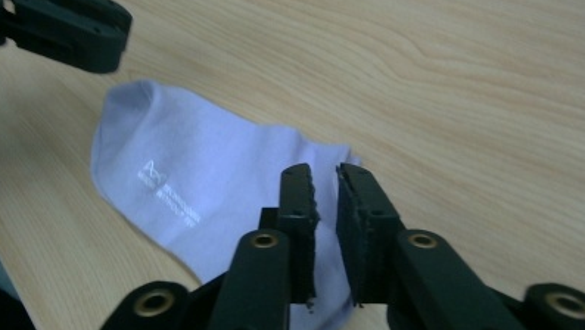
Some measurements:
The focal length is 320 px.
the point at x=506, y=165 z-depth (centimeters) = 15.2
shallower of the point at x=423, y=162 and the point at x=341, y=280 = point at x=341, y=280
range offset the point at x=21, y=115 behind the point at x=184, y=220 (centimeters) = 7.1
distance camera to the point at x=537, y=204 (centimeters) = 14.0
estimated 3D distance, the point at x=423, y=162 to the point at x=184, y=220 (centimeters) = 12.4
